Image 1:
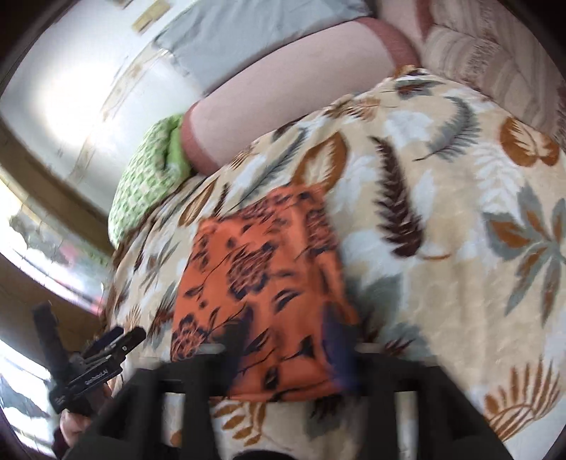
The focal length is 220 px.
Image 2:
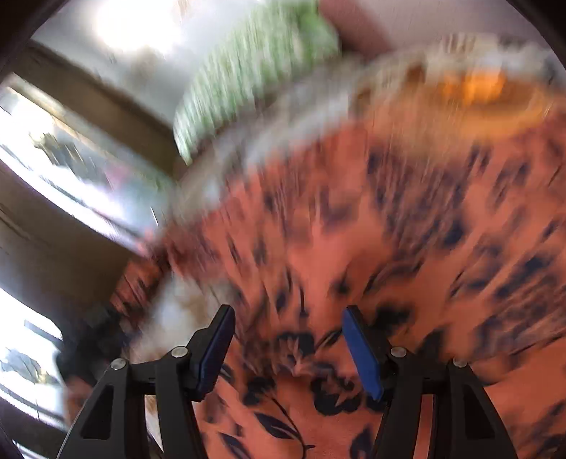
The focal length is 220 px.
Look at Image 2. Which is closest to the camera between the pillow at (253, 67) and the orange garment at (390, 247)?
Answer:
The orange garment sits closer.
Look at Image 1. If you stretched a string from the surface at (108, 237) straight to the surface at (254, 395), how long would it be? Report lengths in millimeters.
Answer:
Somewhere around 1378 millimeters.
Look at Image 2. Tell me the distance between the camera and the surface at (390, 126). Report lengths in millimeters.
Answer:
It's 167 millimeters away.
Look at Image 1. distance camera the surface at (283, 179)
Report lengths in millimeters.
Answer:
I'd estimate 382 millimeters.
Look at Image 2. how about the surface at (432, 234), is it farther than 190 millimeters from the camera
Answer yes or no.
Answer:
No.
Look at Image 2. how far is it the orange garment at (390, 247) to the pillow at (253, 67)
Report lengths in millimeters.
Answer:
Roughly 408 millimeters in a straight line.
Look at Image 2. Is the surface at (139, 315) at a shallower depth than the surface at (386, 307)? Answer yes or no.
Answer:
No.
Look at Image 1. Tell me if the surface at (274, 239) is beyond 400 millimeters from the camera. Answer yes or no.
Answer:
No.
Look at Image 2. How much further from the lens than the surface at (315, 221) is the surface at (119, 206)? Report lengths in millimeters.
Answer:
By about 551 millimeters.
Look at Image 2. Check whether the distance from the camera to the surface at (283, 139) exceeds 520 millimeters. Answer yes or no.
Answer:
No.
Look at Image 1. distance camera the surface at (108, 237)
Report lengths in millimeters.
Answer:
1004 millimeters or so.
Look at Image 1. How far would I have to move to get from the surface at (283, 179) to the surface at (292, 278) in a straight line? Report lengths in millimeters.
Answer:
About 248 millimeters.
